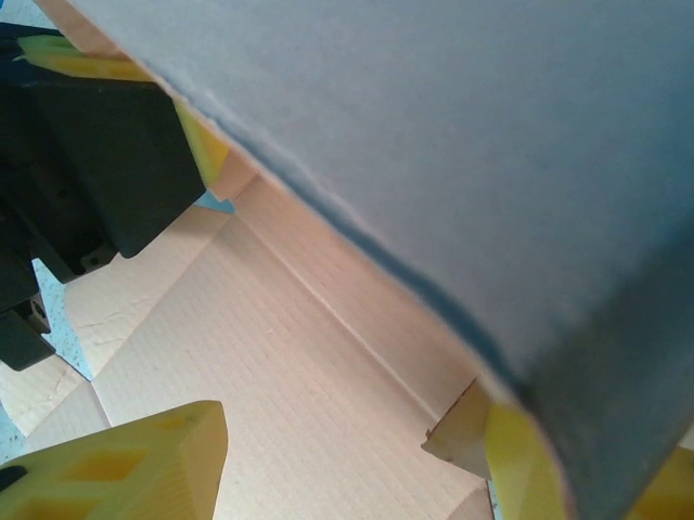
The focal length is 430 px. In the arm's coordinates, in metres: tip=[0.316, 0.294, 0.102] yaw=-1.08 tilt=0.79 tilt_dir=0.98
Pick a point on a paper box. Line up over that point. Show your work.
Paper box: pixel (271, 368)
Spot straight below the gripper: (424, 399)
Offset right in the image ~ -0.057 m
Offset up in the image ~ 0.009 m
Image right, in the arm's axes = (cos(yaw), sin(yaw)) = (cos(-1.08), sin(-1.08)) = (0.471, -0.882)
Image up, in the arm's axes = (-sin(yaw), cos(yaw)) = (0.882, 0.471)
Move = offset right * image right + offset up * image up = -0.057 * (0.471, -0.882) + 0.009 * (0.882, 0.471) = (-0.019, 0.055) m
New position = tip + move = (0.316, 0.294) + (-0.019, 0.055) = (0.297, 0.349) m
Length of the move = sqrt((-0.019)**2 + 0.055**2) = 0.058 m
Lined up before the move (within 0.02 m)? 0.058 >= 0.02, so no
